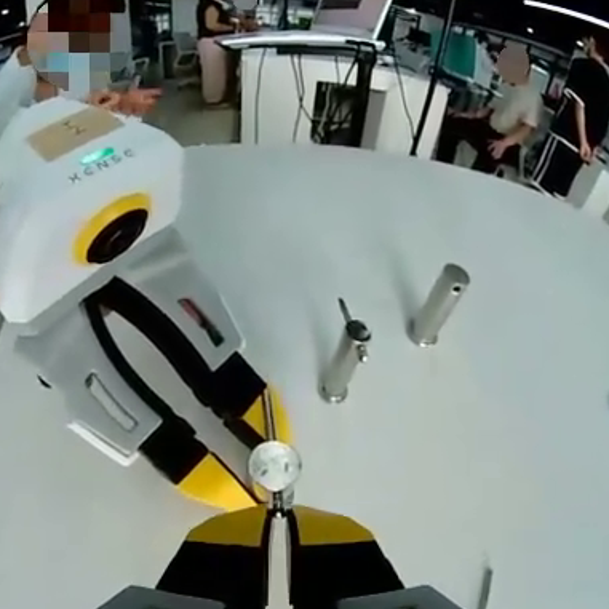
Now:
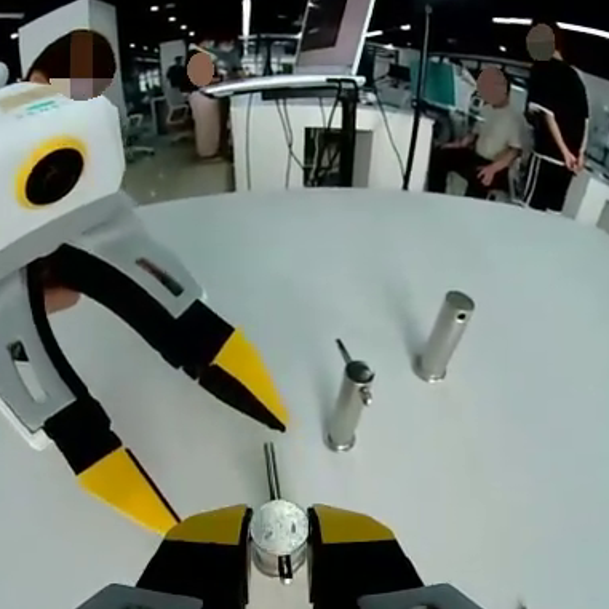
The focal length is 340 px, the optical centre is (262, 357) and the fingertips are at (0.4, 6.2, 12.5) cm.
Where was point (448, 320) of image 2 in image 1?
[444, 291]
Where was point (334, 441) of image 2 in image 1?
[328, 392]
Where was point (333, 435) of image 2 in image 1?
[327, 386]
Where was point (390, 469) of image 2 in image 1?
[378, 423]
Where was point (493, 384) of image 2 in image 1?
[480, 356]
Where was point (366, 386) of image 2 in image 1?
[363, 344]
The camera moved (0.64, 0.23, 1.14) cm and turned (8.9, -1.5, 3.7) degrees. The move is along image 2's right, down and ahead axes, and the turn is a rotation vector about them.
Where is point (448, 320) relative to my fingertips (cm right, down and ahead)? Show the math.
Same point in image 1: (444, 291)
Lens distortion: too large to triangulate
Depth ≈ 18.1 cm
Right of the camera ≈ 11.1 cm
Down from the camera ≈ -2.2 cm
From the fingertips = (right, down, depth) − fingertips = (11.1, -2.2, 18.1) − (0.4, 6.2, 12.5) = (10.7, -8.4, 5.6) cm
Between the fingers? no
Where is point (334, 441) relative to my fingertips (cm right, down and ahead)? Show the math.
Same point in image 1: (328, 392)
Lens distortion: small
Without the rotation = (328, 392) rotated by (-8.9, 1.5, -3.7) degrees = (343, 442)
Disparity in x = 343 − 334 = 9 px, too small to triangulate
Depth ≈ 18.3 cm
Right of the camera ≈ 4.0 cm
Down from the camera ≈ 4.7 cm
From the fingertips = (right, down, depth) − fingertips = (4.0, 4.7, 18.3) − (0.4, 6.2, 12.5) = (3.6, -1.5, 5.8) cm
Between the fingers? no
